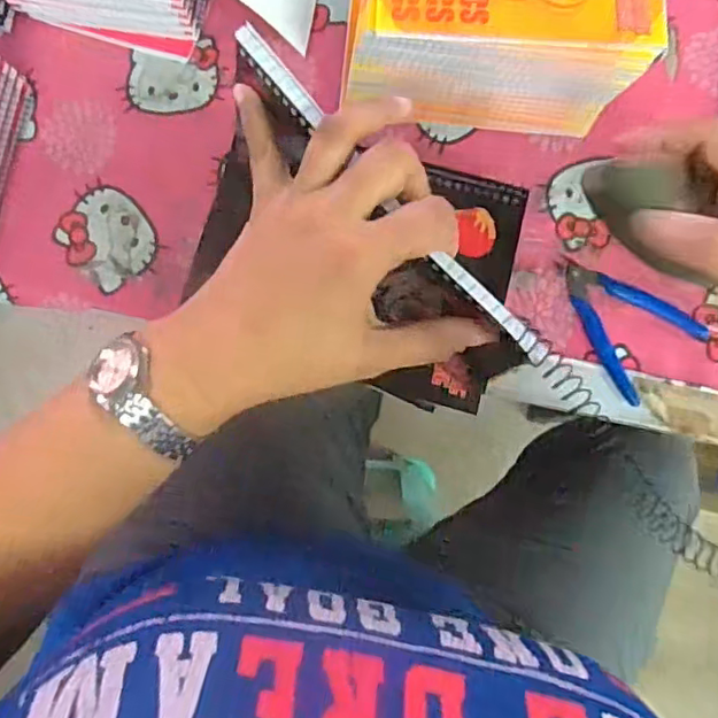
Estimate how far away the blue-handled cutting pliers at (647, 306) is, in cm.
53.4
